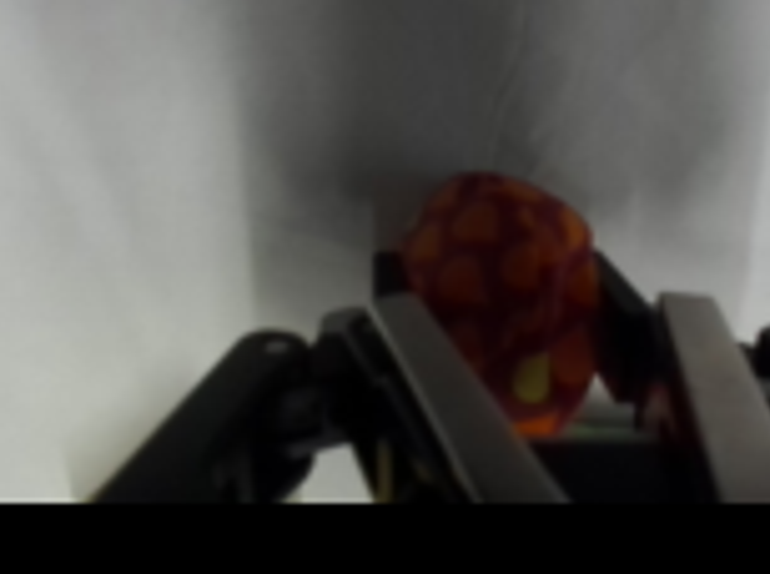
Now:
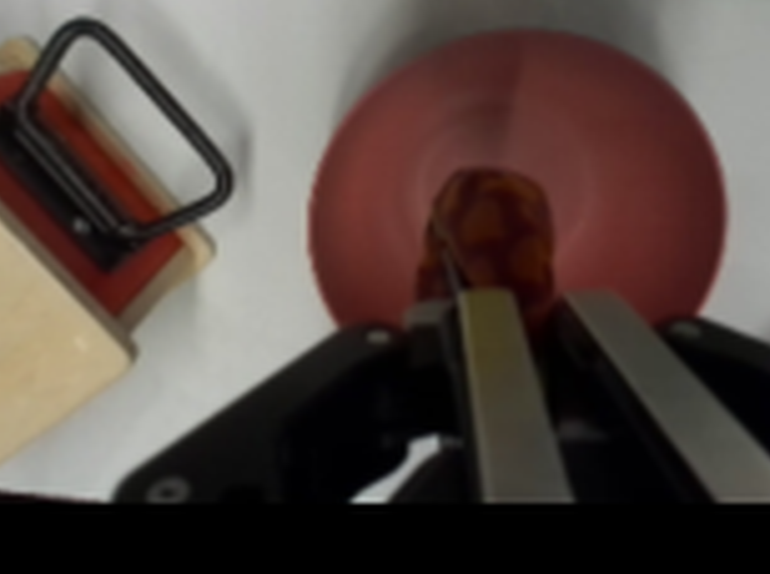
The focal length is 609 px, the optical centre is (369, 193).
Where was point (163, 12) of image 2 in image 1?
out of view
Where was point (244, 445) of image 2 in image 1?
on the gripper
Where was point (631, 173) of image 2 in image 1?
out of view
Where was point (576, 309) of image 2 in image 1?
on the gripper
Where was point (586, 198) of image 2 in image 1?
out of view
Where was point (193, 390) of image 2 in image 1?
out of view
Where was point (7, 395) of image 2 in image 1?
out of view
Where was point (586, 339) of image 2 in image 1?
on the gripper
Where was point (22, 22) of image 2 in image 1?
out of view
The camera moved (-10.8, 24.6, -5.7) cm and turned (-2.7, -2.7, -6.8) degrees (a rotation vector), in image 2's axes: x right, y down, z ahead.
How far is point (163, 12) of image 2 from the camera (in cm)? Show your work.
Match in image 1: out of view, so can't triangulate
Depth ≈ 30.2 cm
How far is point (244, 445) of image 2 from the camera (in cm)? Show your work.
Match in image 1: it moves with the camera, so can't triangulate
Depth ≈ 8.5 cm
